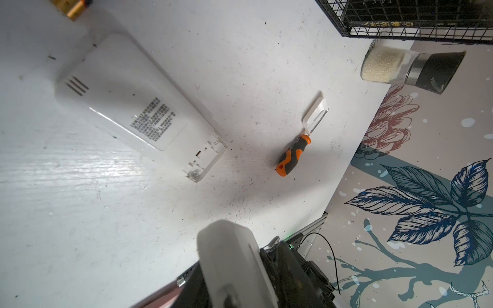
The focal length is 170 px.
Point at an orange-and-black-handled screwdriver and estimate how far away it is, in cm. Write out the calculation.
Pixel: (290, 158)
Edges: (278, 174), (307, 135)
Size in the image = sqrt((307 - 278)**2 + (174 - 135)**2) = 49 px
Physical size ~ 8.1 cm
Distance from the camera = focal length * physical size / size in the image = 170 * 8.1 / 49 = 28.1 cm
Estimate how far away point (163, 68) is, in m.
0.13
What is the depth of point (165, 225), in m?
0.20
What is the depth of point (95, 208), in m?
0.14
